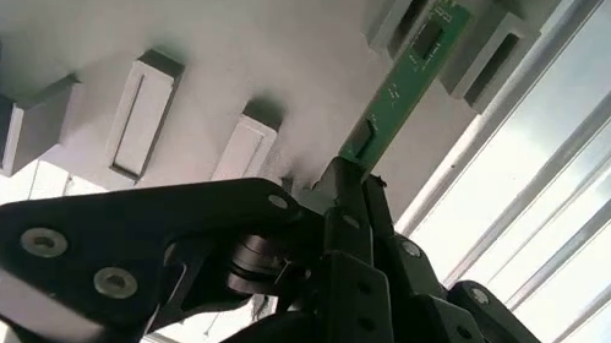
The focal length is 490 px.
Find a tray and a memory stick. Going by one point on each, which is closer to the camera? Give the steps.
Tray: pixel (42, 128), depth ≈ 19.9 cm
Memory stick: pixel (407, 80), depth ≈ 16.3 cm
Depths: 16.3 < 19.9
Answer: memory stick
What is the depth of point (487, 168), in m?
0.230
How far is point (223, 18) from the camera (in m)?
0.193
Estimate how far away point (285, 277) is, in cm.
11.7
